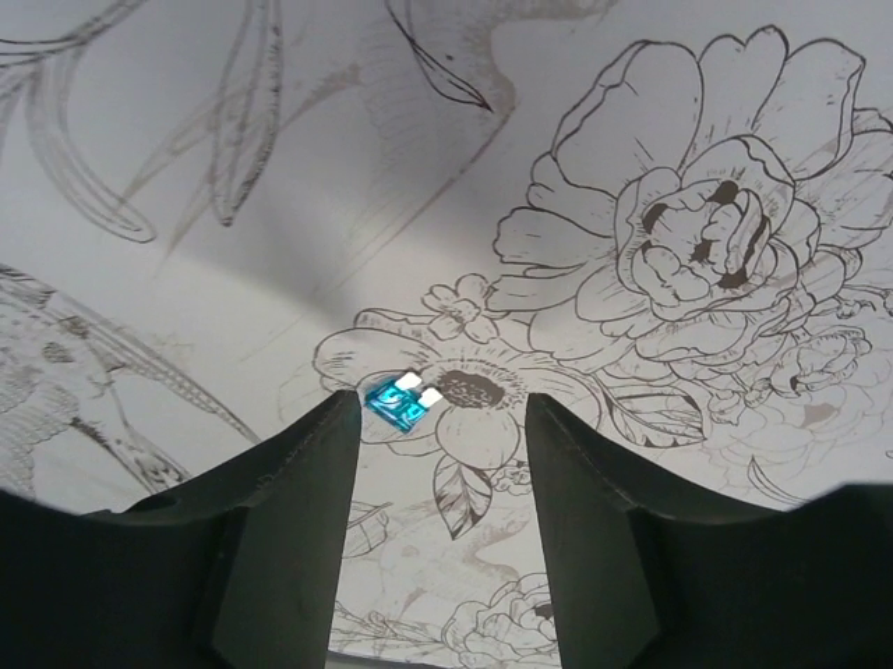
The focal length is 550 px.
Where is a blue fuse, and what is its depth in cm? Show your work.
Location: (395, 400)
Edges: (383, 417), (421, 378)
Span in the image = sqrt((421 - 383)^2 + (417 - 378)^2) = 54 px
Actual span ≈ 1.9 cm
Depth = focal length * actual span / span in the image = 550 * 1.9 / 54 = 19.4 cm
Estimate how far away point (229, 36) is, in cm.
11.5
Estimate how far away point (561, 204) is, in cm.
14.3
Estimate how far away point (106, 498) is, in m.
0.198
